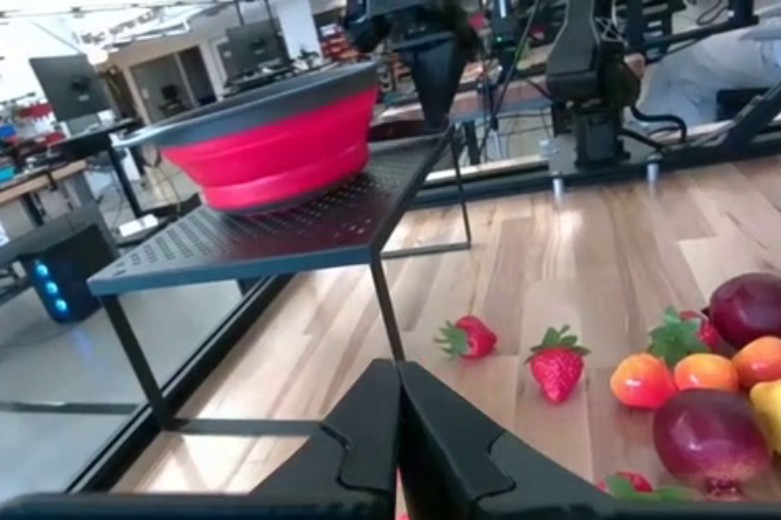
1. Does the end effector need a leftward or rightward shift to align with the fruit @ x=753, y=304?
right
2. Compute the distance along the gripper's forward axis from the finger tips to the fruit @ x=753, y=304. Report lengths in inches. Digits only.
8.6
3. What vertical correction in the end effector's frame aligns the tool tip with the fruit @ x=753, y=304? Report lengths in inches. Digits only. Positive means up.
-2.4
